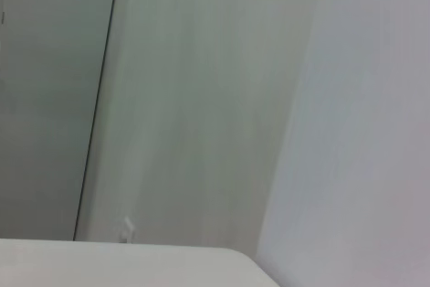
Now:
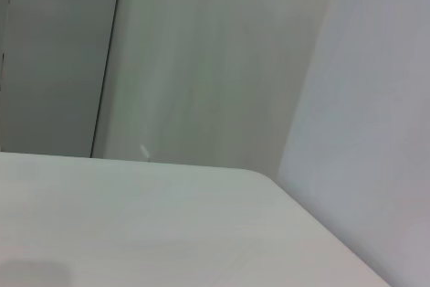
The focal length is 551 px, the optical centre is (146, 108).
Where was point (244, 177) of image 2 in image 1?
[224, 254]
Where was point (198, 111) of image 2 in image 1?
[181, 182]
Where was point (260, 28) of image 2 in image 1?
[237, 103]
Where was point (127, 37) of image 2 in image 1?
[111, 107]
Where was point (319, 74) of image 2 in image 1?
[290, 153]
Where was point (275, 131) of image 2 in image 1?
[254, 203]
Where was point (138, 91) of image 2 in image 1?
[122, 161]
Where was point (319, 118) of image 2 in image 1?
[292, 196]
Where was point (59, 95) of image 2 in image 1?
[44, 165]
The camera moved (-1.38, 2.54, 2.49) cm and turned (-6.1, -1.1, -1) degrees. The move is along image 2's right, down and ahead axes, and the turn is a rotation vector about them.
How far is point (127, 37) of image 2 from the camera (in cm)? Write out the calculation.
Same point in image 1: (111, 107)
Lens distortion: small
Corrected for the turn = (111, 107) rotated by (6.1, 1.1, 1) degrees = (122, 48)
Disparity in y = 48 - 37 = 11 px
Pixels from centre = 48 - 108 = -60 px
Depth = (focal length * move down - pixels from centre * move ahead) / disparity = (551 * 2.54 - (-60) * 2.49) / 11 = (1399.54 - (-149.4)) / 11 = 1548.94 / 11 = 140.8 cm
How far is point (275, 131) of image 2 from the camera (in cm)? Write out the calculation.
Same point in image 1: (254, 203)
Lens distortion: small
Corrected for the turn = (254, 203) rotated by (6.1, 1.1, 1) degrees = (262, 146)
Disparity in y = 146 - 131 = 15 px
Pixels from centre = 146 - 108 = 38 px
Depth = (focal length * move down - pixels from centre * move ahead) / disparity = (551 * 2.54 - 38 * 2.49) / 15 = (1399.54 - 94.62) / 15 = 1304.92 / 15 = 87.0 cm
